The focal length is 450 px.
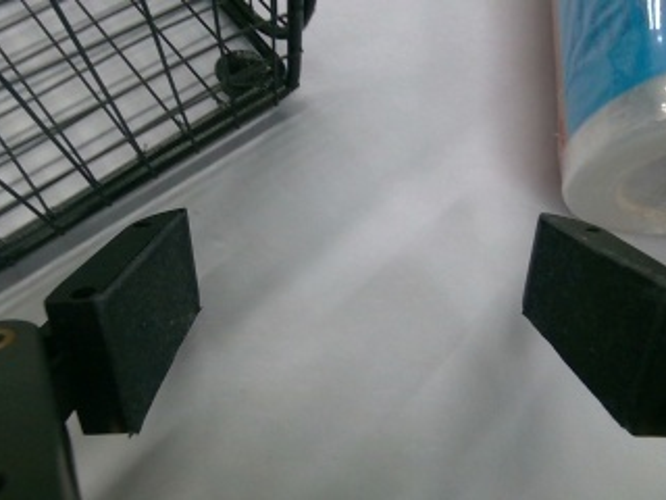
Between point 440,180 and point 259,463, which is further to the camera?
point 440,180

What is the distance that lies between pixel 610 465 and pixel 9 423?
0.13m

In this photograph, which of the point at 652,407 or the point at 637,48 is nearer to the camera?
the point at 652,407

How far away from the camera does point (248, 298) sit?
0.12m

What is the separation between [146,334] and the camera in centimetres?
8.0

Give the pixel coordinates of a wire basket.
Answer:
(46,126)

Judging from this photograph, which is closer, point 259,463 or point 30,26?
point 259,463

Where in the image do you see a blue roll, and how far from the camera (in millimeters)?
(658,115), 91 millimeters

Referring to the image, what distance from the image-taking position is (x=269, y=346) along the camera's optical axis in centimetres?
11.3

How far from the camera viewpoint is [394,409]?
0.364 ft

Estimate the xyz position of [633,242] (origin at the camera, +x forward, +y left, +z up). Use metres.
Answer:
(0.131, -0.088, 0.002)

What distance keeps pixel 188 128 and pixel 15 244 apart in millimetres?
53

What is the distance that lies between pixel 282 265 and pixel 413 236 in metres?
0.04

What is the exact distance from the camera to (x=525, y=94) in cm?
14.7

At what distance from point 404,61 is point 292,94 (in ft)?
0.13

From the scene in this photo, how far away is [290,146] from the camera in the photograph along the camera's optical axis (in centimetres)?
13.3

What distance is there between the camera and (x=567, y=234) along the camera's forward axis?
8.8 centimetres

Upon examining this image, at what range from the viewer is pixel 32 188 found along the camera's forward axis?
0.12m

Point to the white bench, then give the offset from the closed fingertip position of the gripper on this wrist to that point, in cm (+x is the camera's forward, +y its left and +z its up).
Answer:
(390, 209), offset (1.7, -0.7, 1.4)

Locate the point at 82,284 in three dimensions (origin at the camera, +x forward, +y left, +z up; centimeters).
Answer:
(7.0, 3.9, -0.5)
